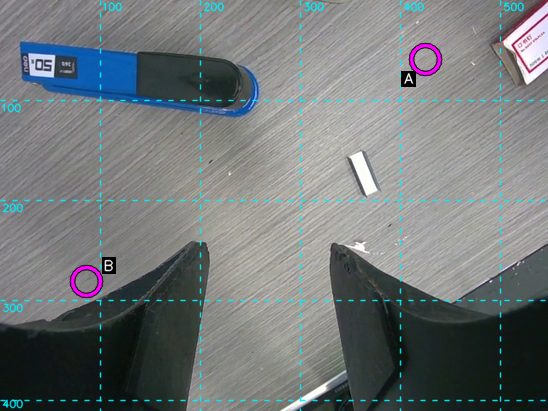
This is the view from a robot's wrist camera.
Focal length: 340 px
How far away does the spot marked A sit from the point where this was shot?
approximately 0.250 metres
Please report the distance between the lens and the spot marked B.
approximately 0.284 metres
